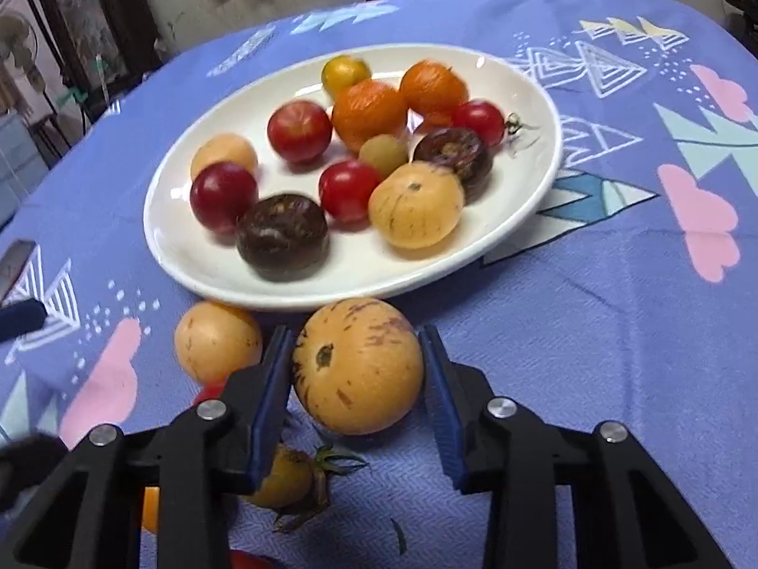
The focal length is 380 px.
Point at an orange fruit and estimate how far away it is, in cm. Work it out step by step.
Position in the image: (371, 109)
Edges: (334, 127), (403, 98)
Size in the image = √((403 − 334)² + (127 − 98)²) = 75 px
True size ≈ 4.4 cm
Depth = focal length × true size ÷ size in the image = 380 × 4.4 ÷ 75 = 22.3 cm
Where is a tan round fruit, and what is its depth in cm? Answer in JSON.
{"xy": [357, 354], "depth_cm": 9.9}
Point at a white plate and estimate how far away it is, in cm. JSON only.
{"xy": [361, 267], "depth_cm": 17.6}
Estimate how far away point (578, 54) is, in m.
0.278
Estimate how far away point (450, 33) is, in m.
0.371
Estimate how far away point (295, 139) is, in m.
0.219
